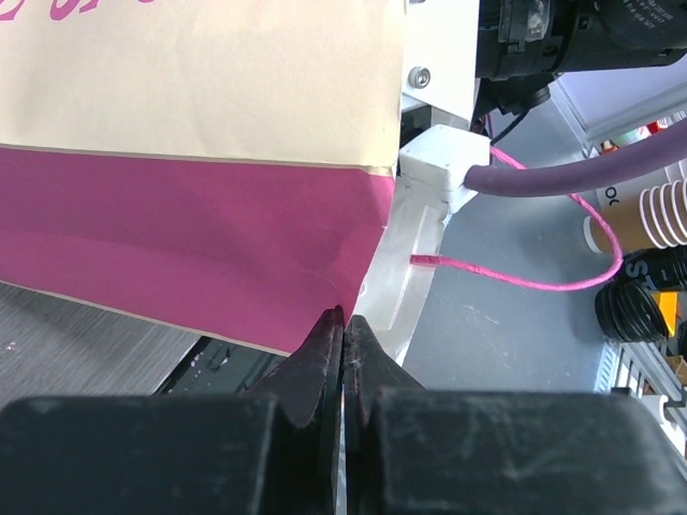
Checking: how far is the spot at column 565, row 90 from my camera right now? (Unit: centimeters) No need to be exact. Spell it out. seventy-nine centimetres
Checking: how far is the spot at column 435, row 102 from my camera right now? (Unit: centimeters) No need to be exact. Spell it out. twelve centimetres
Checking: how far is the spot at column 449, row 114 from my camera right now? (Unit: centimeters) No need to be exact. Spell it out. thirteen centimetres
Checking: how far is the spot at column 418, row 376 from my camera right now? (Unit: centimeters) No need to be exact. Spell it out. forty-five centimetres
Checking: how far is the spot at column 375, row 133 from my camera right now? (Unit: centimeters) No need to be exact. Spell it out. eleven centimetres
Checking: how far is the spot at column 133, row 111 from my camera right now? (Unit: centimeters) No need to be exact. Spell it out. thirteen centimetres
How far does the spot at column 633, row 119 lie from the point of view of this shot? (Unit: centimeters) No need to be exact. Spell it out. seventy-five centimetres
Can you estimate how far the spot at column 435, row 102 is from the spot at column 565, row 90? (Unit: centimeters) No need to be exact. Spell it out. seventy-nine centimetres
